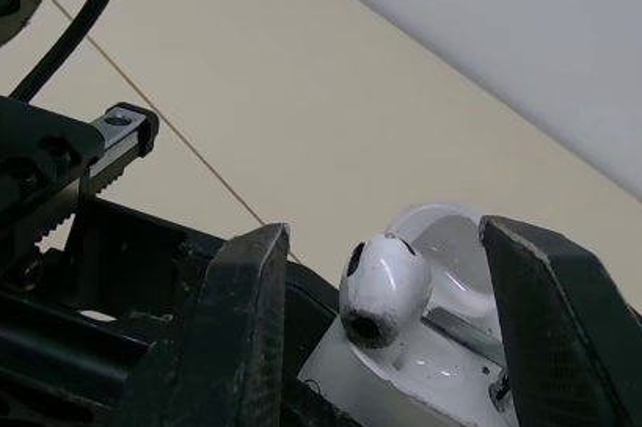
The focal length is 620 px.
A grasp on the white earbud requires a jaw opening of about 1.5cm.
